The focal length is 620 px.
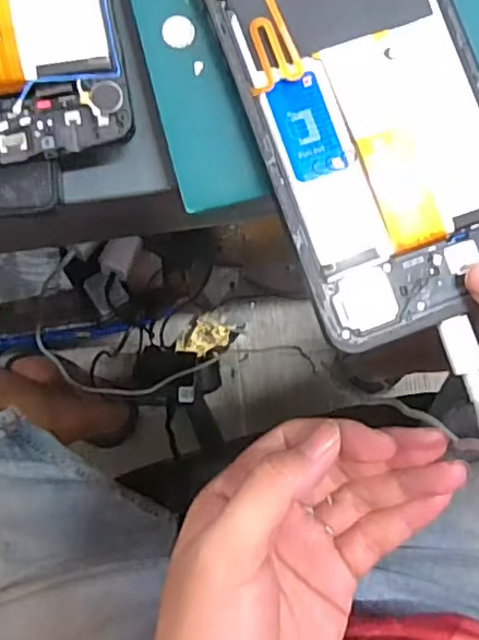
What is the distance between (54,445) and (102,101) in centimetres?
35.9

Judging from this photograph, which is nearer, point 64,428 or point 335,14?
point 335,14

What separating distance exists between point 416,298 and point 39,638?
0.34 m

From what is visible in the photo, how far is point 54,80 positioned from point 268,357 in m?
0.77

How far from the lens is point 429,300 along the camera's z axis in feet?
0.62

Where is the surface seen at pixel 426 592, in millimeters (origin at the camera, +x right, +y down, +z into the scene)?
(127, 180, 440)

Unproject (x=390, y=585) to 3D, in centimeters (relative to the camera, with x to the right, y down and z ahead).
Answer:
(10.3, 17.7, 44.4)

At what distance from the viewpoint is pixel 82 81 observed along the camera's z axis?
0.608 feet

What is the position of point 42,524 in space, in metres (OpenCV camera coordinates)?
(-0.129, 0.131, 0.433)

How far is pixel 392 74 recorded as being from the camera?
18.9cm

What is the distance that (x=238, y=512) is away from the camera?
9.97 inches

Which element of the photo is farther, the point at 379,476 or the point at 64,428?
the point at 64,428

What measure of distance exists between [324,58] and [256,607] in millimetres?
201

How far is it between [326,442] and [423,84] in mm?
149

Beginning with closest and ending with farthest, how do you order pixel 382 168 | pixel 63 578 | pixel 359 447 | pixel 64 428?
pixel 382 168 < pixel 359 447 < pixel 63 578 < pixel 64 428

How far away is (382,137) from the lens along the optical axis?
185mm

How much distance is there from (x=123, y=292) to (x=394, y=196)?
1.717 feet

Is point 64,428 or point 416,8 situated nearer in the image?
point 416,8

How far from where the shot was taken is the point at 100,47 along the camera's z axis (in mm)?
186

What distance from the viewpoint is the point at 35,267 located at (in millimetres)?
759

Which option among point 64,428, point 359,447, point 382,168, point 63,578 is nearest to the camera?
point 382,168

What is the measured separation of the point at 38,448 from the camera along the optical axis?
480 mm

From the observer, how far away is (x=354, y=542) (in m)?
0.29
